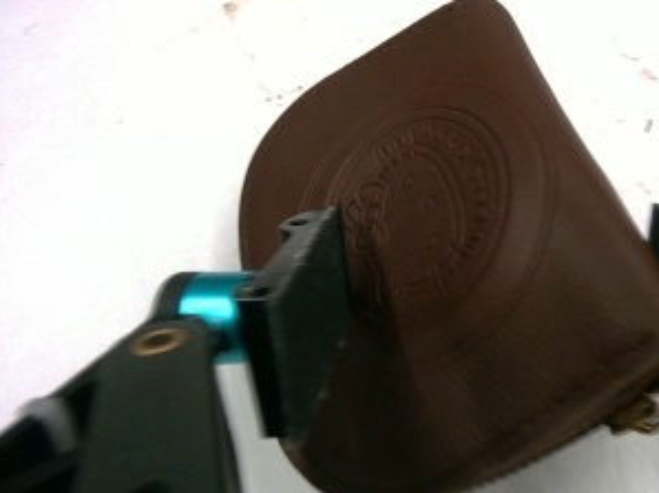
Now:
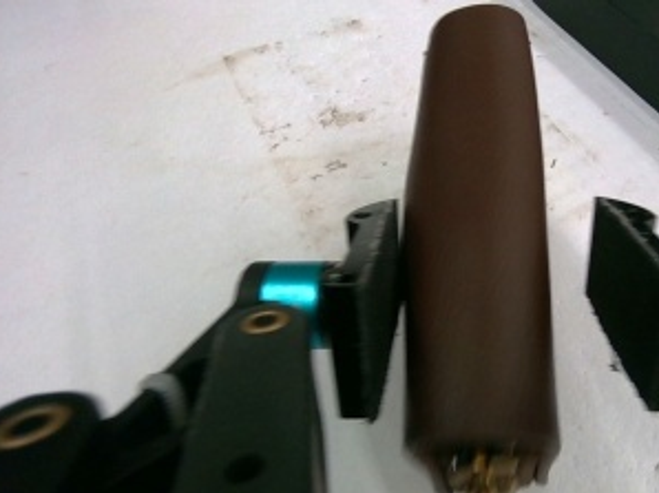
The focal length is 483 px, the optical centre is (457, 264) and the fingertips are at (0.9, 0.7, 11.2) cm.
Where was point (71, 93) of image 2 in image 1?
[51, 61]
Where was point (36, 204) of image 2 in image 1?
[8, 201]
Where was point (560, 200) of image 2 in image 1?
[657, 176]
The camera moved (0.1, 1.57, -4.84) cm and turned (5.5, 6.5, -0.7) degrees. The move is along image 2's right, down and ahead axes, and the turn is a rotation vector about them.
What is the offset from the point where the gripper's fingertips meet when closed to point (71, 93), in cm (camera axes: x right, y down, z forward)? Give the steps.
Match in image 1: (51, 61)
Lens distortion: small
With the camera's turn undone = (51, 61) rotated by (-5.5, -6.5, 0.7) degrees = (-32, 89)
Shift in x = -32 - 71 = -103 px
Pixels from centre = -32 - 457 = -489 px
Depth = (focal length * move right - pixels from centre * move ahead) / shift = (483 * 0.1 - (-489) * (-4.84)) / (-103) = (48.3 - 2366.76) / (-103) = -2318.46 / (-103) = 22.5 cm
Right of the camera ≈ -18.2 cm
Down from the camera ≈ -8.1 cm
From the fingertips = (right, down, depth) - fingertips = (-18.2, -8.1, 22.5) - (0.9, 0.7, 11.2) = (-19.1, -8.8, 11.3) cm
Between the fingers? no
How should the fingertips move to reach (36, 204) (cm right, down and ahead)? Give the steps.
Match in image 1: (8, 201)
Lens distortion: small
With the camera's turn undone = (8, 201) rotated by (-5.5, -6.5, 0.7) degrees = (-101, 236)
Shift in x = -101 - 36 = -137 px
Pixels from centre = -101 - 457 = -558 px
Depth = (focal length * move right - pixels from centre * move ahead) / shift = (483 * 0.1 - (-558) * (-4.84)) / (-137) = (48.3 - 2700.72) / (-137) = -2652.42 / (-137) = 19.4 cm
Right of the camera ≈ -17.1 cm
Down from the camera ≈ -2.4 cm
From the fingertips = (right, down, depth) - fingertips = (-17.1, -2.4, 19.4) - (0.9, 0.7, 11.2) = (-18.0, -3.1, 8.2) cm
Between the fingers? no
